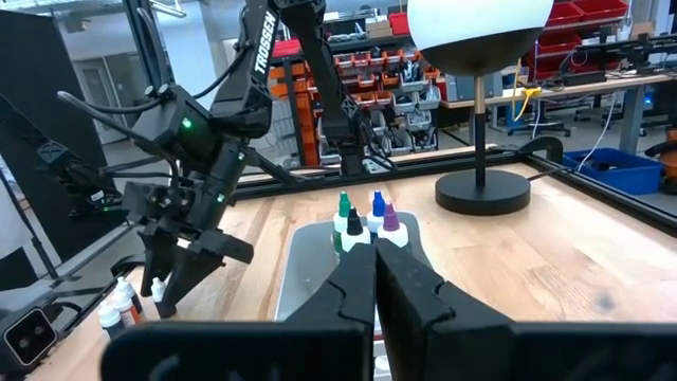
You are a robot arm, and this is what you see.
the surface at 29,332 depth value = 35 cm.
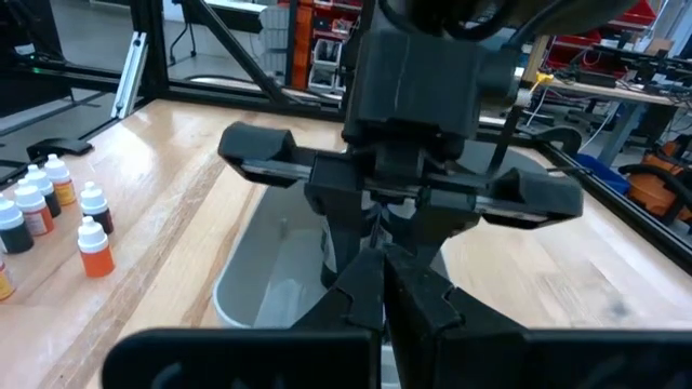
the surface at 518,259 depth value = 37 cm.
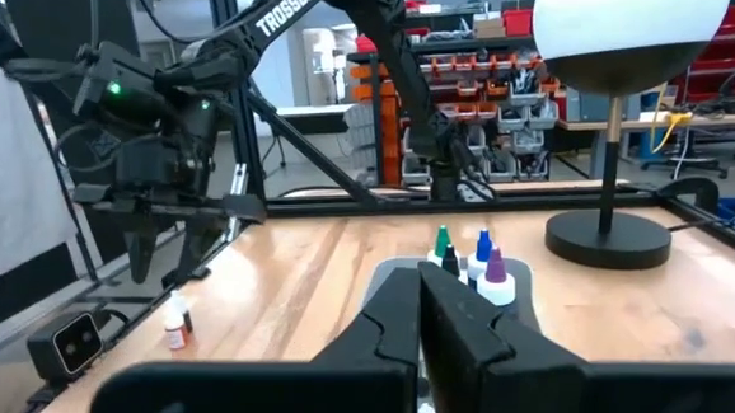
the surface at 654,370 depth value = 4 cm.
